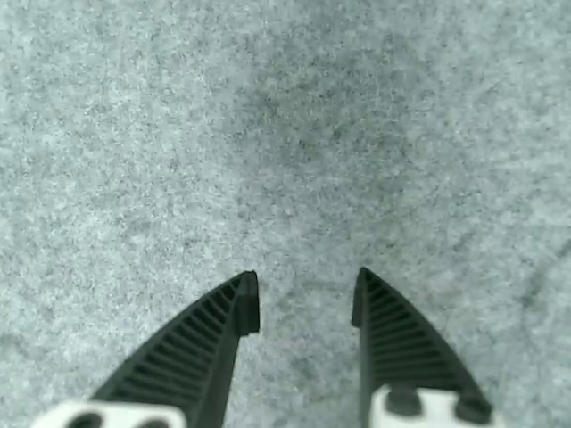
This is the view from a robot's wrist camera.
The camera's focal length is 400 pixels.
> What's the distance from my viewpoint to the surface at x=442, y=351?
That's 9.0 centimetres.
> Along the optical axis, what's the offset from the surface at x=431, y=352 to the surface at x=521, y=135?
I'd say 7.8 centimetres.
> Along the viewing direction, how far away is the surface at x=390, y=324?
It's about 10.0 centimetres away.
